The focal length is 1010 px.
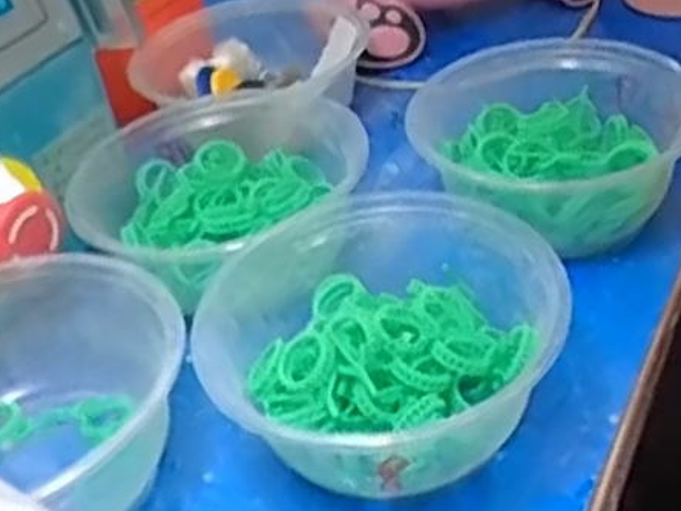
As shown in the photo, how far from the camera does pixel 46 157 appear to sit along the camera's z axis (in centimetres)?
47.1

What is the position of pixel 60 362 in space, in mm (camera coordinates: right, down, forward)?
(-119, 46, 443)

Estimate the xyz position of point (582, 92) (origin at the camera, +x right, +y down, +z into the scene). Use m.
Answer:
(0.124, -0.083, 0.508)

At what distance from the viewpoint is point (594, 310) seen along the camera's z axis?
1.420 feet

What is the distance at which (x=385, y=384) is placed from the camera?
1.213 feet

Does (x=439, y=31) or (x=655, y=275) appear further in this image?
(x=439, y=31)

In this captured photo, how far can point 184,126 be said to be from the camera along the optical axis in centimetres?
51.4

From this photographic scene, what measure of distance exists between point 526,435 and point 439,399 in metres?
0.05

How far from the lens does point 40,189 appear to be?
456 millimetres

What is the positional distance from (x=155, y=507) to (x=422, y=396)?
0.11 meters

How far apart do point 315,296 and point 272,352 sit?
4.8 cm

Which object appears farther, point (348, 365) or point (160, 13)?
point (160, 13)

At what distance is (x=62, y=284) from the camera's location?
43.6 centimetres

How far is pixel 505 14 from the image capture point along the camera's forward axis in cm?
70.1

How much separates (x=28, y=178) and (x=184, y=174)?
73mm

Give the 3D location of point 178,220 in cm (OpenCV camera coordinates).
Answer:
(-7.3, -1.6, 46.2)

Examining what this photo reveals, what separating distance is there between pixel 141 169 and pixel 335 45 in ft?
0.53

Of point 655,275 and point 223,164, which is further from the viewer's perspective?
point 223,164

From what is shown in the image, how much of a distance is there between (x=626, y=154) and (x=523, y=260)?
11.5cm

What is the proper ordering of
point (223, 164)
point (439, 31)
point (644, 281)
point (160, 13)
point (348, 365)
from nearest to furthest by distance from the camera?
point (348, 365), point (644, 281), point (223, 164), point (160, 13), point (439, 31)

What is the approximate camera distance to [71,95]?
1.558 ft

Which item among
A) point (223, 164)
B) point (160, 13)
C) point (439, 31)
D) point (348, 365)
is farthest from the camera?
point (439, 31)

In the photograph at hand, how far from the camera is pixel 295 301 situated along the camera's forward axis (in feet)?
1.38
